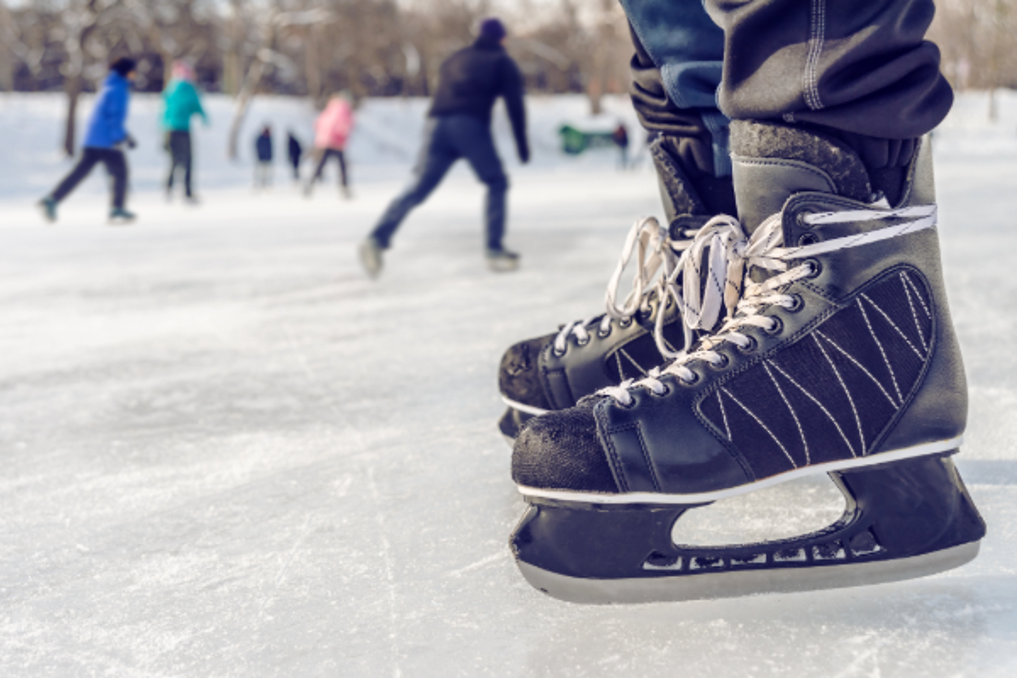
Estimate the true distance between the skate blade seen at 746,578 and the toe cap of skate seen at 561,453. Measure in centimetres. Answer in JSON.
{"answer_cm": 14.5}
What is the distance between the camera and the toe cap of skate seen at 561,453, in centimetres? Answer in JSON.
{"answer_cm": 87.0}
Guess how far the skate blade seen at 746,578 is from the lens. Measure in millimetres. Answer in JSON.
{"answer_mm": 871}
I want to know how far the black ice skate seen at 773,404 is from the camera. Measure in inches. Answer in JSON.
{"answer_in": 34.9}
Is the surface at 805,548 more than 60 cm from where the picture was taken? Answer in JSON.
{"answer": true}
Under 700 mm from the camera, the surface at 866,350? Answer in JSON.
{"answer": false}
